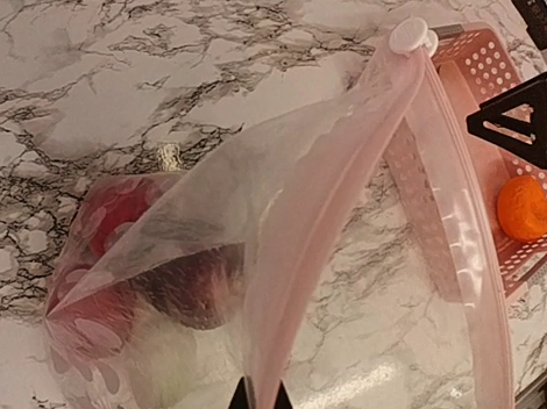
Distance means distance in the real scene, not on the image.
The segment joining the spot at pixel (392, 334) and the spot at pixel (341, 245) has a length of 11.2 centimeters.
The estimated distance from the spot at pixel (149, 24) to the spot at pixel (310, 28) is 18.5 centimeters.
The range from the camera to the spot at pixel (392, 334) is 38.7 centimeters.
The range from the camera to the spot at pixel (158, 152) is 35.5 centimeters.
